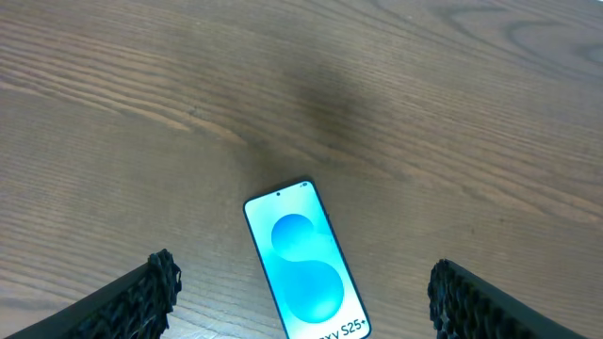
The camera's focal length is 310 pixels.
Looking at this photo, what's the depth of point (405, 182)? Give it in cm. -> 33.2 centimetres.
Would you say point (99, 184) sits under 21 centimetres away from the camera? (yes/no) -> No.
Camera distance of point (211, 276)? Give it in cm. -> 28.3 centimetres.
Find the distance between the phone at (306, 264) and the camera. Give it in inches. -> 11.3 inches.
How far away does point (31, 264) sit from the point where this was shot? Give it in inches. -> 10.6 inches.
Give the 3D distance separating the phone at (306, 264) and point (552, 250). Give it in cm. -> 27.1 centimetres.
